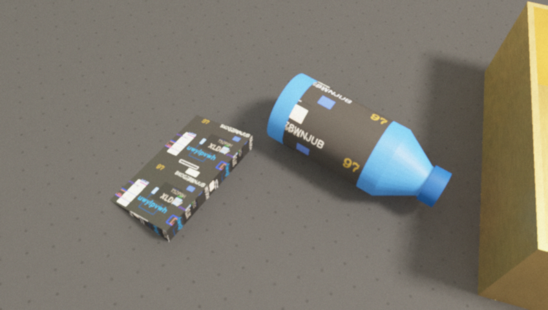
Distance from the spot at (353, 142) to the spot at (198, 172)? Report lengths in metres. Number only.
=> 0.124
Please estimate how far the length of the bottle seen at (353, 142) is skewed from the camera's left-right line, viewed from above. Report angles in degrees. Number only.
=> 34
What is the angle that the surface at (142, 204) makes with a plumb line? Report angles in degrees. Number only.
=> 73
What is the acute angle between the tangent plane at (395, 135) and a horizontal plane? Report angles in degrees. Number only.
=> 5
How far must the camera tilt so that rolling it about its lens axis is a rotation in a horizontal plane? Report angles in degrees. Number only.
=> 34
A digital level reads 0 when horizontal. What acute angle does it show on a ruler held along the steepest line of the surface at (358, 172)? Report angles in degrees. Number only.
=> 74
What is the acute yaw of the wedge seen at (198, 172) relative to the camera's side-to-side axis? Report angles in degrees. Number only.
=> 56
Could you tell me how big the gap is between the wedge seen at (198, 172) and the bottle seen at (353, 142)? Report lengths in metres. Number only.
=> 0.013
